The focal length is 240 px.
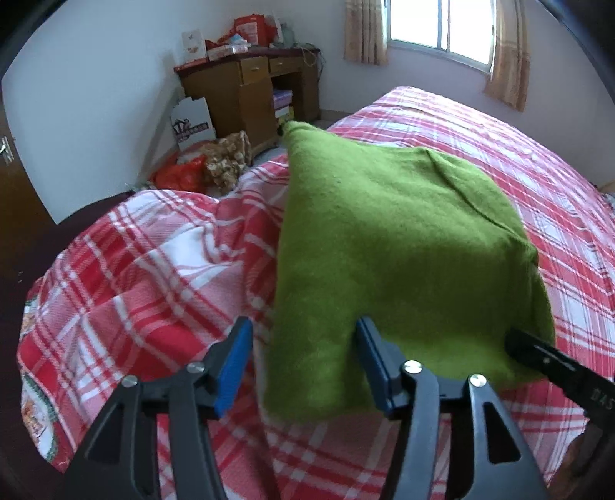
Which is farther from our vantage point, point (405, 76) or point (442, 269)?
point (405, 76)

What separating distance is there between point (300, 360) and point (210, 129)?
66.77 inches

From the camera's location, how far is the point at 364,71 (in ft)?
5.006

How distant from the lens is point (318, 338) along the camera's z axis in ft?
0.348

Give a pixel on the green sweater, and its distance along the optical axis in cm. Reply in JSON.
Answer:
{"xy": [384, 246], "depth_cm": 12.4}

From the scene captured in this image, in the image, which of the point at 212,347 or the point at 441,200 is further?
the point at 441,200

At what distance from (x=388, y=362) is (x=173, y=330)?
0.126 m

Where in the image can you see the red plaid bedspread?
[538,185]

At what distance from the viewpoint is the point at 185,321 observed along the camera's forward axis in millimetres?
137

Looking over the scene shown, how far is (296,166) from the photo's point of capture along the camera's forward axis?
16.3cm

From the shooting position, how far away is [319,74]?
170.2cm

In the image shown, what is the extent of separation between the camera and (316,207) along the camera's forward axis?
5.26 inches

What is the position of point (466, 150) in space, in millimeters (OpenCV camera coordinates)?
(329, -222, 341)

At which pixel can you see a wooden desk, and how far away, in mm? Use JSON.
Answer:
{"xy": [250, 89], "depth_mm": 1148}

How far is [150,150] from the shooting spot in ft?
4.065

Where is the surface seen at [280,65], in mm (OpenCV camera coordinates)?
(-146, -1422, 1261)

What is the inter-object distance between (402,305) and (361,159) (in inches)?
5.37

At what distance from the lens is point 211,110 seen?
4.193ft

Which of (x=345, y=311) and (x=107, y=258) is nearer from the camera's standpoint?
(x=345, y=311)

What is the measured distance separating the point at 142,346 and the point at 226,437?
7.9 cm
